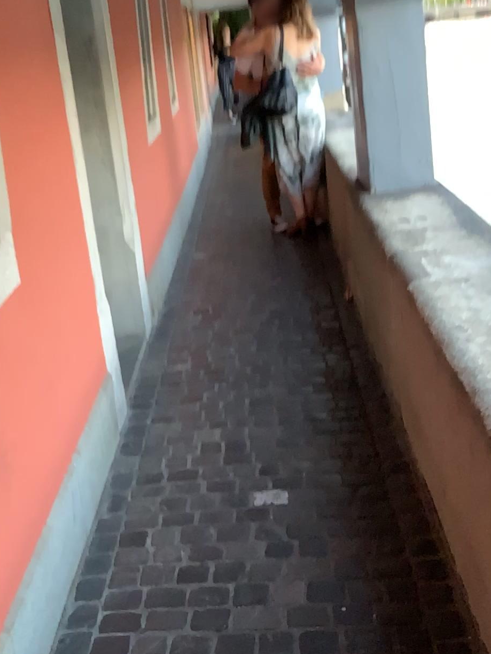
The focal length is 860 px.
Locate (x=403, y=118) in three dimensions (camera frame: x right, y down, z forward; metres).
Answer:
(0.71, -0.94, 3.85)

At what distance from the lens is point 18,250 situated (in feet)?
7.44

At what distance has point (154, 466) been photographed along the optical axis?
9.62 feet

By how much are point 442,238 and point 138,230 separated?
1.93 meters

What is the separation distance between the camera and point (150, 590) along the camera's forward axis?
2273 millimetres

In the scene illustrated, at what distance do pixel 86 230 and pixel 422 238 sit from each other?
1189 mm

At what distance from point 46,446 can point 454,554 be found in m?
1.09

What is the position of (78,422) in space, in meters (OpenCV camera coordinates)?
(-0.52, 0.30, 2.66)

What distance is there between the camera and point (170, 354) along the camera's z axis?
3.96 m

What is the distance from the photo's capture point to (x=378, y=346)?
3335 millimetres

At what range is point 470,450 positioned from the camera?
6.24 feet

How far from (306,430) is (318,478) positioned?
0.35m

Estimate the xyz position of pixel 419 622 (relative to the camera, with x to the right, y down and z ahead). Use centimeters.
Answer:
(40, 69, 207)

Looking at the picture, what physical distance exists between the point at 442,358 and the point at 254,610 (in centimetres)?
77

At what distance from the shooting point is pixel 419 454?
8.56 ft

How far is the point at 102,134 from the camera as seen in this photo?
12.5 ft

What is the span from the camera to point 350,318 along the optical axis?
4.15 meters
